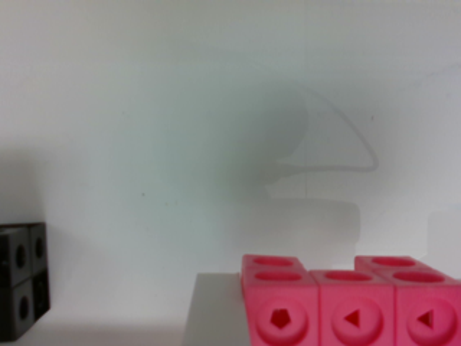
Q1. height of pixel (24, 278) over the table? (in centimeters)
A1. 2.5cm.

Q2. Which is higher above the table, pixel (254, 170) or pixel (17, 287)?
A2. Pixel (17, 287).

